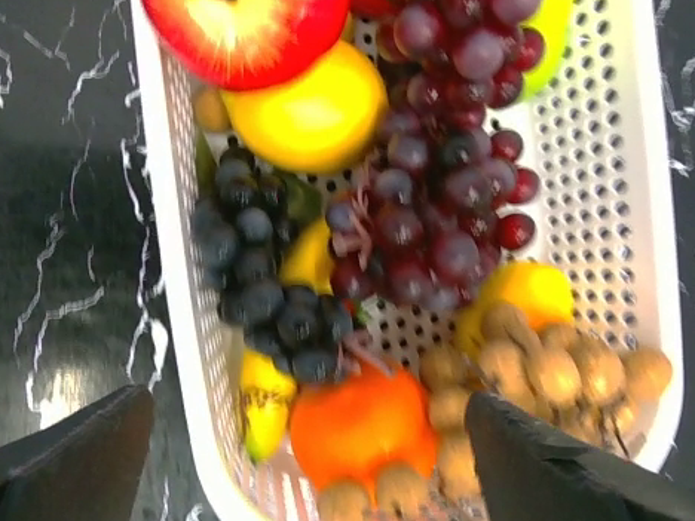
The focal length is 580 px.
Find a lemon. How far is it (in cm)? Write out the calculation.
Location: (309, 125)
Edge pixels: (248, 146), (384, 86)
Span in the image = sqrt((384 - 248)^2 + (146 - 86)^2) = 149 px
True span: about 7.3 cm
Depth = focal length * true span / span in the image = 580 * 7.3 / 149 = 28.4 cm
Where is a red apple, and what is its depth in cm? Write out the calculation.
Location: (247, 25)
Edge pixels: (156, 28), (342, 28)
Span in the image = 342 - 156 = 186 px
True span: about 6.9 cm
Depth = focal length * true span / span in the image = 580 * 6.9 / 186 = 21.5 cm
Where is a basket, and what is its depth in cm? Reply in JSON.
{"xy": [593, 129], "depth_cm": 30.9}
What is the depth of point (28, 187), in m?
0.306
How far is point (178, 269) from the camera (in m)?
0.239
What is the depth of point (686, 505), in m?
0.077
